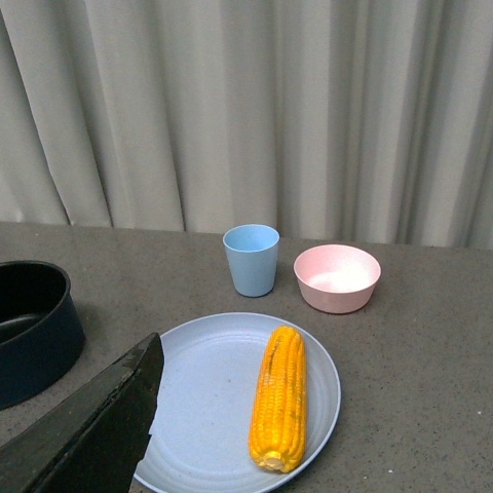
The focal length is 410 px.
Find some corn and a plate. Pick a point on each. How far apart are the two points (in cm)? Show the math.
Corn: at (278, 426), depth ≈ 34.3 cm
Plate: at (196, 452), depth ≈ 36.7 cm
Difference in the image plane ≈ 8.2 cm
Depth difference = 36.7 - 34.3 = 2.4 cm
Straight-line distance = √(difference in the image plane² + depth difference²) = √(8.2² + 2.4²) = 8.5 cm
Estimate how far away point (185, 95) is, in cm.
63.6
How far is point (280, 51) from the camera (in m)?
0.606
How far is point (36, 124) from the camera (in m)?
0.674
